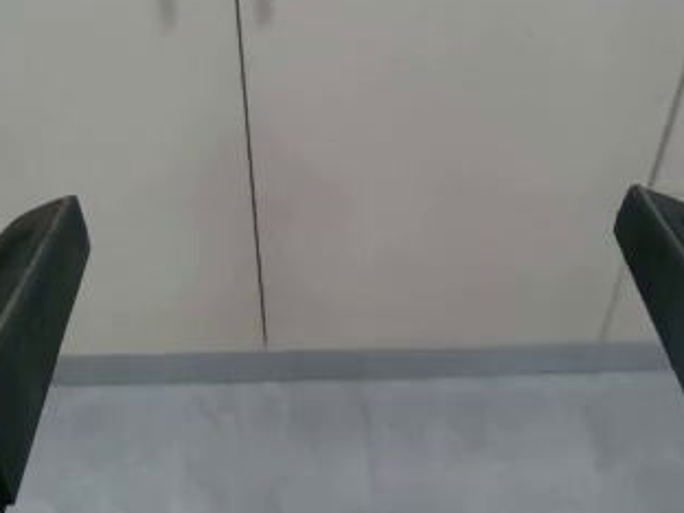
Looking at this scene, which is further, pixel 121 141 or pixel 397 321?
pixel 397 321

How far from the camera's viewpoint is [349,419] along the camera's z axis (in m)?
0.95

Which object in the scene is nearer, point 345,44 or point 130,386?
point 345,44

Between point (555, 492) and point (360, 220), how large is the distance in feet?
1.36

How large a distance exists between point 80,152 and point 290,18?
0.810 ft

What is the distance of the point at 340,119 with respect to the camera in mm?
691

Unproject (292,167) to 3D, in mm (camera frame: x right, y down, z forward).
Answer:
(-51, -90, 722)

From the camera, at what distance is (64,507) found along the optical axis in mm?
823

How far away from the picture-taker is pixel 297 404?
3.177 feet

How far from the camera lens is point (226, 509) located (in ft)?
2.74

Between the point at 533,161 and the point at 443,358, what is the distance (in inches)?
13.88

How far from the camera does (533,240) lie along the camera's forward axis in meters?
0.81

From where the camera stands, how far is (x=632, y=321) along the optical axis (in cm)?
90.1

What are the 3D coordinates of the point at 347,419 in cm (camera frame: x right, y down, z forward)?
(0.6, 21.7, 95.1)

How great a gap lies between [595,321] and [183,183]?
0.53 meters

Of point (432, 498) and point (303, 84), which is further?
point (432, 498)

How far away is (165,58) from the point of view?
63.4 cm

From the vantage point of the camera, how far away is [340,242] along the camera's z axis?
2.592 feet

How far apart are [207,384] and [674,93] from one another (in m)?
0.68

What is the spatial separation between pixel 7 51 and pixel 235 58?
8.00 inches

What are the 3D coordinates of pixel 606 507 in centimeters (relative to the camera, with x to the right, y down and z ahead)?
(31.0, 29.6, 85.8)
